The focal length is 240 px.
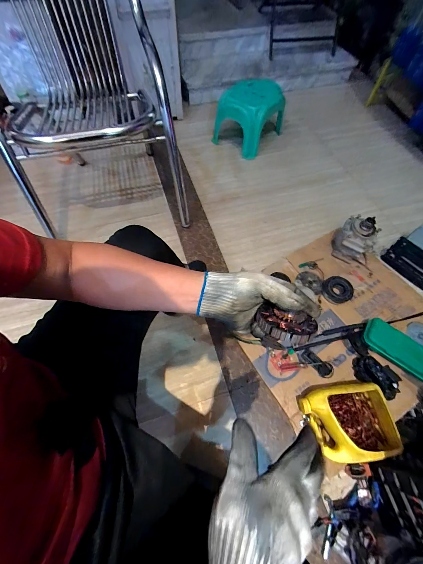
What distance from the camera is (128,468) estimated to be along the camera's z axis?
15.61 inches

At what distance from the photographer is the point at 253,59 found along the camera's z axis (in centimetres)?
177.4

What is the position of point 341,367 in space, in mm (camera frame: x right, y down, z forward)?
(428, 282, 798)

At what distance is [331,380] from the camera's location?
0.775m

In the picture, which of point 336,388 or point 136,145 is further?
point 136,145

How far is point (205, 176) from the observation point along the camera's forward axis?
124.4 centimetres

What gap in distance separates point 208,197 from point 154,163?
0.380 metres

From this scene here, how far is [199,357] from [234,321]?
1.733ft

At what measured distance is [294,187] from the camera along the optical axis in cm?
127.0

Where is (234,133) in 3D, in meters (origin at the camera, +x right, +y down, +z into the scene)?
(0.131, -0.840, 1.380)

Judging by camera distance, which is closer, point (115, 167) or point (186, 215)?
point (186, 215)

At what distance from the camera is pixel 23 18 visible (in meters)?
0.795

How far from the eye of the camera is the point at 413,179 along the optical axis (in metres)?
1.330

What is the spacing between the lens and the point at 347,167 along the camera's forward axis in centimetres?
138.8

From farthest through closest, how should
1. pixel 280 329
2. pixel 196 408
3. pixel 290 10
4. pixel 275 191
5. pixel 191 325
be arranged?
pixel 290 10, pixel 275 191, pixel 191 325, pixel 196 408, pixel 280 329

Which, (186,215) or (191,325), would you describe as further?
(186,215)

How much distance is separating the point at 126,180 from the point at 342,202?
1081mm

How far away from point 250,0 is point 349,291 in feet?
7.250

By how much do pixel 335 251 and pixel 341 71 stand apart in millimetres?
1794

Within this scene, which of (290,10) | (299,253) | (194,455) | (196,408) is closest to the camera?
(194,455)

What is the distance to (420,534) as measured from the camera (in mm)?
518

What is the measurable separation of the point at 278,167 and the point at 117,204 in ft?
2.780

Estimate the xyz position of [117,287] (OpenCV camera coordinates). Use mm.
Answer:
(-129, 7, 334)
